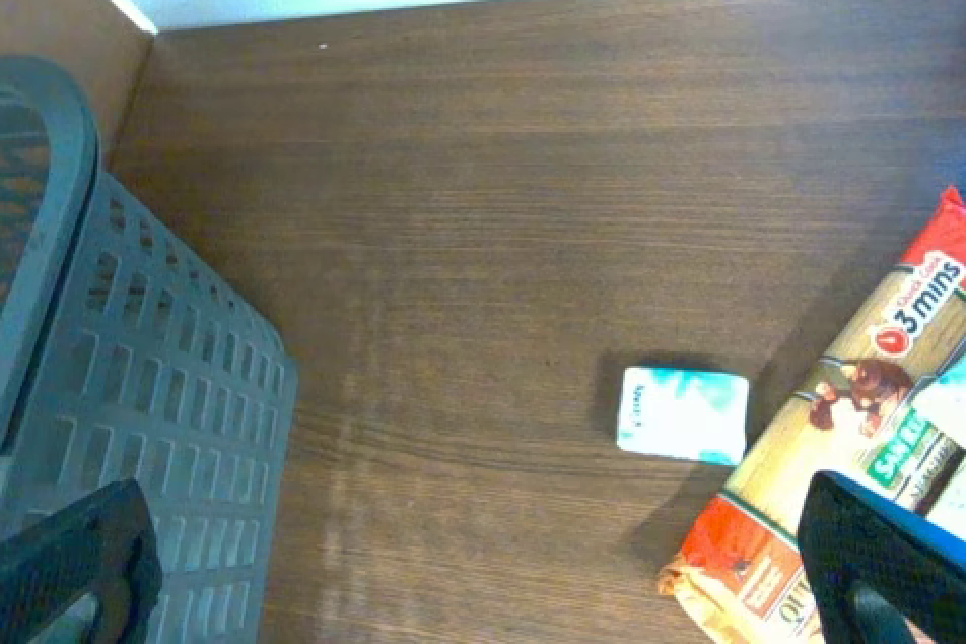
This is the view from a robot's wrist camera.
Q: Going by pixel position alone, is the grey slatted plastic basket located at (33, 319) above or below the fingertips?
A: above
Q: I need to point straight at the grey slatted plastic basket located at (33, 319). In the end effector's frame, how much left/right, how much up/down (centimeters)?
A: left 15.8 and down 4.2
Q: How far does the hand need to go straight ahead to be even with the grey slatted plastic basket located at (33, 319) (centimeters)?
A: 13.0
